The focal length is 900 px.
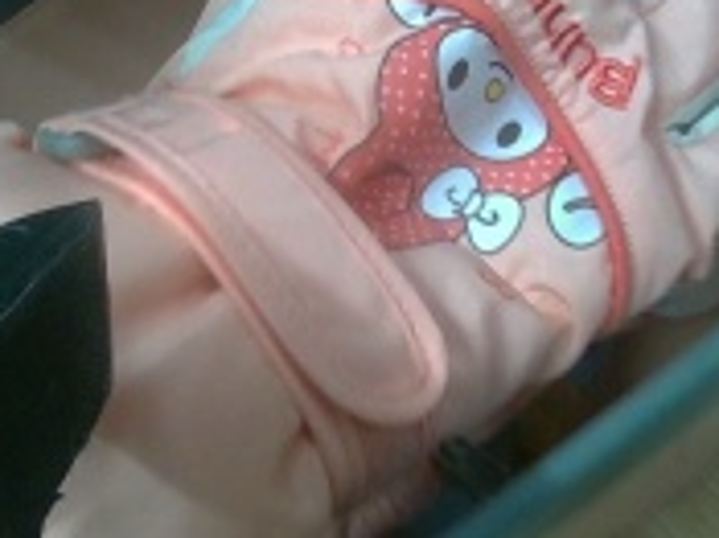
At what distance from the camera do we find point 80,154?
118 millimetres

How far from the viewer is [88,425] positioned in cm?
8.8

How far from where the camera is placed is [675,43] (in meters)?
0.148

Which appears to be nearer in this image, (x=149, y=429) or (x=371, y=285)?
(x=149, y=429)

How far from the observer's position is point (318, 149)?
0.442 feet

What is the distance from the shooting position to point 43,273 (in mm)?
77

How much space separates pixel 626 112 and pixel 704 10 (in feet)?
0.091

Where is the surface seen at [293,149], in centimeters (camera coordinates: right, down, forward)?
(-1.0, -1.8, 13.0)

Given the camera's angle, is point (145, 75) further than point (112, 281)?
Yes

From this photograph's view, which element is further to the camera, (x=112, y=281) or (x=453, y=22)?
(x=453, y=22)

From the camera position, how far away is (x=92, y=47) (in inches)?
9.90

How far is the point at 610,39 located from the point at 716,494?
0.352 feet

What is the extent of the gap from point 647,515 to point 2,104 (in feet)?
0.655

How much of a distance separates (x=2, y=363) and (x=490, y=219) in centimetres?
8.5

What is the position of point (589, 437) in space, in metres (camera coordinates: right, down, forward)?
(0.031, 0.023, 0.122)

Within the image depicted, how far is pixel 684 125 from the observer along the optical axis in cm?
14.9

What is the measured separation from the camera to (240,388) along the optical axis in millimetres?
123

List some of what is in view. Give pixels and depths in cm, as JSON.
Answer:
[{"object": "top glove", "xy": [453, 112], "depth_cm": 13.7}]
